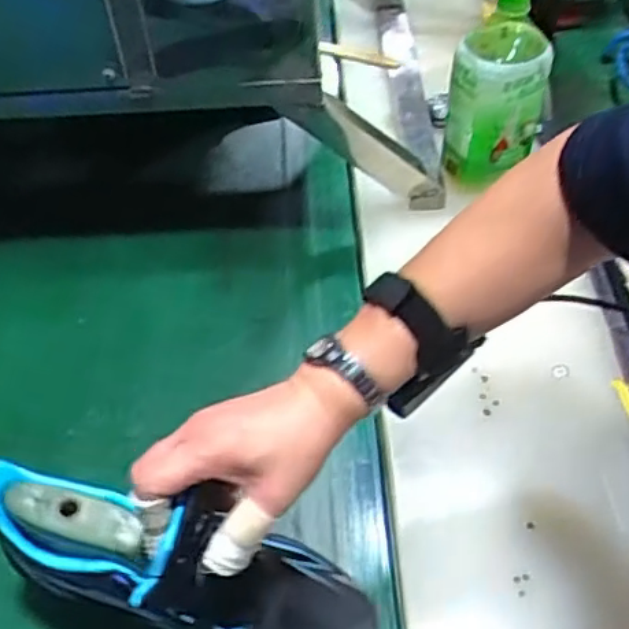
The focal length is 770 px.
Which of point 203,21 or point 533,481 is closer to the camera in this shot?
point 533,481

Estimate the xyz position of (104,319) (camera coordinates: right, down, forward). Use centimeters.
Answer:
(-22.1, 0.6, 81.5)

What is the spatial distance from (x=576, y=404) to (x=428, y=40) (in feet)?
1.996

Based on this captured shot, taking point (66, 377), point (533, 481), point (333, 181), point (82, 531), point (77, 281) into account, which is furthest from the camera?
point (333, 181)

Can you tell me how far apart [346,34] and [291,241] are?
41.3cm

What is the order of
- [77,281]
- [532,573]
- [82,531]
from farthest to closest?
[77,281] → [532,573] → [82,531]

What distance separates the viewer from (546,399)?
27.70 inches

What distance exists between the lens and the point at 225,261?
0.852 m

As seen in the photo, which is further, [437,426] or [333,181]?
[333,181]

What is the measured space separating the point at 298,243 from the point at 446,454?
0.321 m

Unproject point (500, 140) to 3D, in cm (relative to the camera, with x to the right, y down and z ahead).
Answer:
(20.0, -18.6, 82.5)

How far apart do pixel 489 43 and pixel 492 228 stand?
0.446 m

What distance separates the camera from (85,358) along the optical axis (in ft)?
2.562

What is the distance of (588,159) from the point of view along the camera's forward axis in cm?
42.7

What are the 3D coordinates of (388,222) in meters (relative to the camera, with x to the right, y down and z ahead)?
(0.083, -0.103, 0.864)

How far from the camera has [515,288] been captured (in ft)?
1.487

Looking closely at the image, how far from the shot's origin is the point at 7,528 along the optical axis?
495 mm

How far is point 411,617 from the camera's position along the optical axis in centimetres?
59.5

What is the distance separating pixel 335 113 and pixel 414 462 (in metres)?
0.345

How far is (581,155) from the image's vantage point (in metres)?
0.430

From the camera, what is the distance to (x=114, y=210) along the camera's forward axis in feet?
3.550

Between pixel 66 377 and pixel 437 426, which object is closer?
pixel 437 426

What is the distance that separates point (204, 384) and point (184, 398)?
2.4 cm
